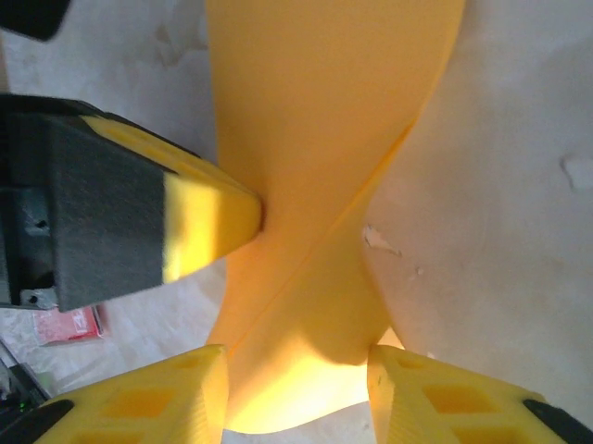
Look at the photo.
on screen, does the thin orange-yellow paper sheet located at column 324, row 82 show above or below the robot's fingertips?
Above.
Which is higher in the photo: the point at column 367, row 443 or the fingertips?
The fingertips.
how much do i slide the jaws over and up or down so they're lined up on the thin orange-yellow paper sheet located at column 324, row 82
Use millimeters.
Right by 8 mm and up by 63 mm.
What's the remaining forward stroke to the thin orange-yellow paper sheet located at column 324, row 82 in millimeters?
Roughly 54 mm.
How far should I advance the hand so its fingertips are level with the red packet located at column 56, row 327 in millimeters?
Roughly 157 mm.
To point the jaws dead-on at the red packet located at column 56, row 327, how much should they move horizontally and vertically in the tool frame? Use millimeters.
Left by 192 mm and down by 127 mm.
